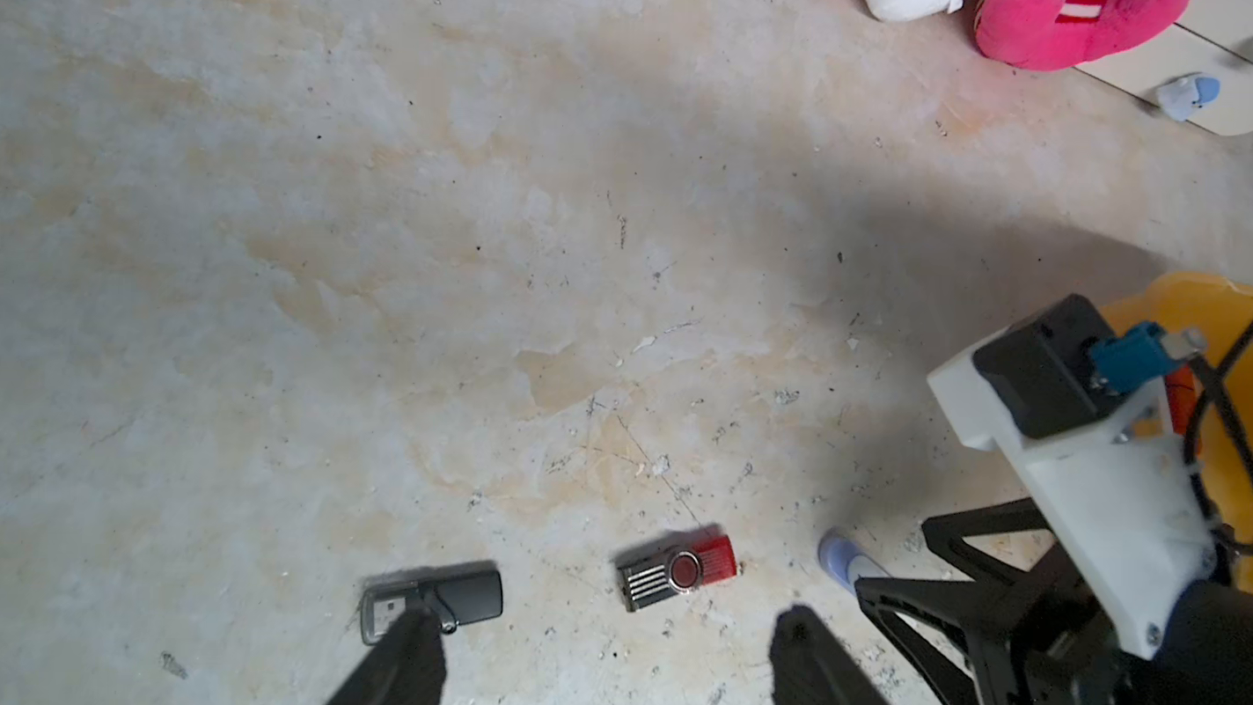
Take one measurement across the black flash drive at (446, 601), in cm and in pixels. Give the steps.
Physical span ~ 5.3 cm
Opposite edges: (361, 614), (502, 594)
Apparent span = sqrt((502 - 361)**2 + (614 - 594)**2) = 142 px
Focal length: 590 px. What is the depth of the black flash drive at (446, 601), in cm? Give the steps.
Depth = focal length * physical span / apparent span = 590 * 5.3 / 142 = 22.0 cm
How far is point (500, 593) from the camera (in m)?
0.243
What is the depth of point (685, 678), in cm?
26.2
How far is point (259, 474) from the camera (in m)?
0.233
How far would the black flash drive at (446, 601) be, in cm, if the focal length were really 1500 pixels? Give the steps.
Depth = focal length * physical span / apparent span = 1500 * 5.3 / 142 = 56.0 cm
